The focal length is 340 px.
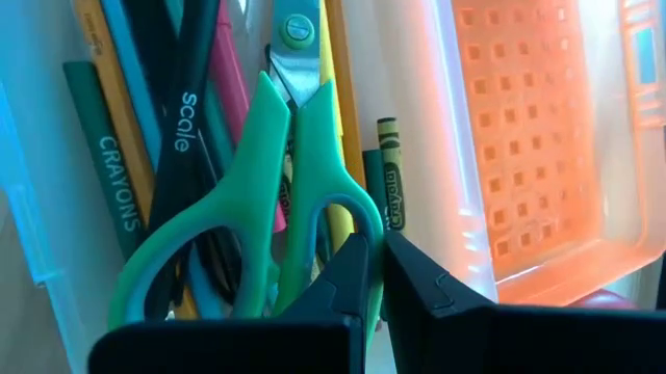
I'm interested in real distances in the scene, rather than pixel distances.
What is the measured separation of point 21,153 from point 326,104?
94 mm

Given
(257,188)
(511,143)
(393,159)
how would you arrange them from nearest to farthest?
(257,188) < (393,159) < (511,143)

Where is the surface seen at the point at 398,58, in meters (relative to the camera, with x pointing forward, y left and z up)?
(0.144, -0.025, 0.056)

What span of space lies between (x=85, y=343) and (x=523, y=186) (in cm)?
19.9

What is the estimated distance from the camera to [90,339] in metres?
0.109

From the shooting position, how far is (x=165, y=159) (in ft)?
0.324

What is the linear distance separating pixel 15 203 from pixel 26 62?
4.3 cm

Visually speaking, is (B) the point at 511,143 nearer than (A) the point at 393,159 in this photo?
No

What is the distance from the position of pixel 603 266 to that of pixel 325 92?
19.3 centimetres

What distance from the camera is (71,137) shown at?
10.6cm

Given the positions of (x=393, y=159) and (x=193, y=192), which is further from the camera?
(x=393, y=159)

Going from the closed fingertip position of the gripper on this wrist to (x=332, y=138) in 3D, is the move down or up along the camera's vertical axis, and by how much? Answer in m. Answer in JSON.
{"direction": "up", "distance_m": 0.033}

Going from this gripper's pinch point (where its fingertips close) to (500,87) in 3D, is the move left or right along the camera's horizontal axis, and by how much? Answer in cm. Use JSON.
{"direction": "right", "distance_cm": 7.0}

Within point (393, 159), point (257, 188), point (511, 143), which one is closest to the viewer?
point (257, 188)

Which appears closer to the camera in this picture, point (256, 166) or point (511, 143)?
point (256, 166)

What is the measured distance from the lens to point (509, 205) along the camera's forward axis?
17.3 centimetres

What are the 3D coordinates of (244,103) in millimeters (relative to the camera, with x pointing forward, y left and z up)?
(112, 32, 28)

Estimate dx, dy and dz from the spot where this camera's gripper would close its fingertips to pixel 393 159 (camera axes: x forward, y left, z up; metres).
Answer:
(0.026, -0.011, 0.030)

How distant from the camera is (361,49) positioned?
0.141m

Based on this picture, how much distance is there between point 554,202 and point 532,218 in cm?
1.8

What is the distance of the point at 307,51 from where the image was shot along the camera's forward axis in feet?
0.347

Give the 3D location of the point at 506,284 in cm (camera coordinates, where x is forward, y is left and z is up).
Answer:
(17.2, -8.5, -4.9)

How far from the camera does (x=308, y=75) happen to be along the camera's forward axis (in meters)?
0.105

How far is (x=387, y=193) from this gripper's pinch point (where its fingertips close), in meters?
0.032

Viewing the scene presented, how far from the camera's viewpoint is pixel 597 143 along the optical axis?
196 millimetres

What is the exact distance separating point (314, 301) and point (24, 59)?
4.57 inches

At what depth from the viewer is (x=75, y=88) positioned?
0.329ft
